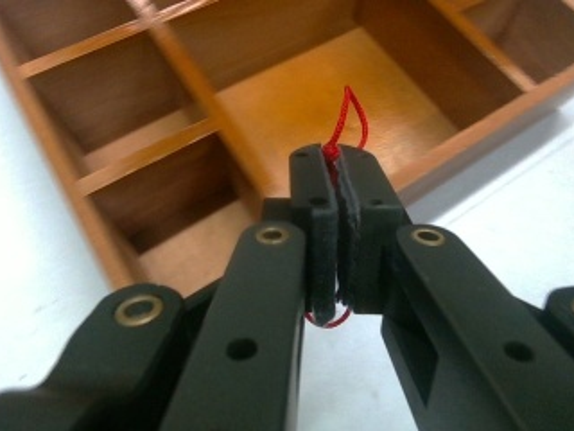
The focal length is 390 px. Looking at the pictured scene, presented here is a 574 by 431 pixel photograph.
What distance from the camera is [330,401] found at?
0.166 m

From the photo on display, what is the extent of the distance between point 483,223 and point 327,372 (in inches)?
4.39

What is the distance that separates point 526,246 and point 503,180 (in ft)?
0.128

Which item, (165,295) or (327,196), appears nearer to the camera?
(165,295)

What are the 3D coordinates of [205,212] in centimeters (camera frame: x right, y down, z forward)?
(-4.0, -0.1, 19.4)

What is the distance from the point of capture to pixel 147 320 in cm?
6.2

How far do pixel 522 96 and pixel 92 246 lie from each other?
0.188m

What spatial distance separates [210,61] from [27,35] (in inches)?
3.88

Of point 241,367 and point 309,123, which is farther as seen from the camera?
point 309,123

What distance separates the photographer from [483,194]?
20.7cm

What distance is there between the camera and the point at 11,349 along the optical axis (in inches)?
6.65

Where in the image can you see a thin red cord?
(348, 112)

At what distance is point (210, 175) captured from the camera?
18.1 cm

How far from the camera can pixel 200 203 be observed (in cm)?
19.6

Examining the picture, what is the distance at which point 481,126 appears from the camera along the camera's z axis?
162mm

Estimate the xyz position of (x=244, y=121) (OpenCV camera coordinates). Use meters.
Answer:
(-0.023, -0.052, 0.218)

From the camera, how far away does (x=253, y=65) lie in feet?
0.752

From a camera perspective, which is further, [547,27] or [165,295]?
[547,27]
